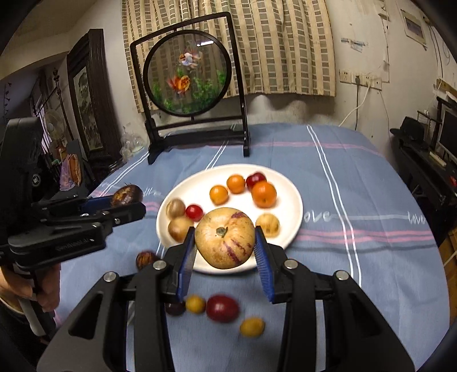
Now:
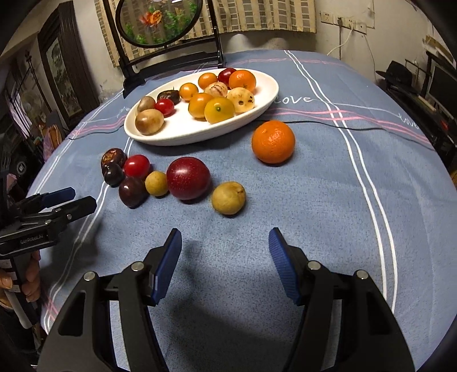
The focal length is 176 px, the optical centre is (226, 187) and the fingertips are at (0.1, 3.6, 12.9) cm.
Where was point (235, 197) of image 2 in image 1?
[257, 330]
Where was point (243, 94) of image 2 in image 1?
[271, 224]
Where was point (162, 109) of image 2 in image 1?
[192, 215]
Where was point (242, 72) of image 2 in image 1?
[267, 185]
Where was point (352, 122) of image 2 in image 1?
[361, 244]
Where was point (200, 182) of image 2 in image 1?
[232, 315]
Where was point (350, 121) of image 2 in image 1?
[360, 243]
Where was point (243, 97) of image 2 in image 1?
[270, 226]
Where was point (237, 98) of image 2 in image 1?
[265, 226]
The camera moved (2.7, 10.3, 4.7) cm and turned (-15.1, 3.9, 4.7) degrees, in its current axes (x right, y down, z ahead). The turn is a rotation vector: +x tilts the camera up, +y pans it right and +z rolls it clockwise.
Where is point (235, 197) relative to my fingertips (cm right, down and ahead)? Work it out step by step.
Same point in image 1: (257, 330)
Lens distortion: too large to triangulate
Depth ~ 13.2 cm
Right of the camera = (x - centre x) * depth / focal length = (235 - 226) * 13.2 / 176 = 0.7 cm
Down from the camera = (y - centre y) * depth / focal length = (197 - 187) * 13.2 / 176 = 0.8 cm
Offset = (right, down, depth) - fingertips = (0.7, 0.8, 13.2) - (0.1, 3.6, 12.9) = (0.6, -2.8, 0.3) cm
Would the fingertips close on that exact spot? no
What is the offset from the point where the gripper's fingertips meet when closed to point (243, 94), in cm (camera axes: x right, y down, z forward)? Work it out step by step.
Same point in image 1: (271, 224)
Lens distortion: too large to triangulate
Depth ~ 20.7 cm
Right of the camera ~ 2.3 cm
Down from the camera ~ -12.0 cm
Offset = (right, down, depth) - fingertips = (2.3, -12.0, 20.7) - (0.1, 3.6, 12.9) = (2.2, -15.6, 7.8) cm
Would the fingertips close on that exact spot? no
